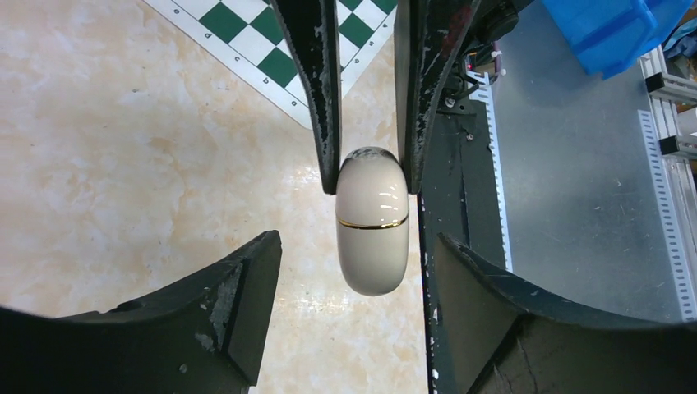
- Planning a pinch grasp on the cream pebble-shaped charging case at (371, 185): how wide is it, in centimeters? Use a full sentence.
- The estimated width of the cream pebble-shaped charging case at (371, 185) is 2 cm.
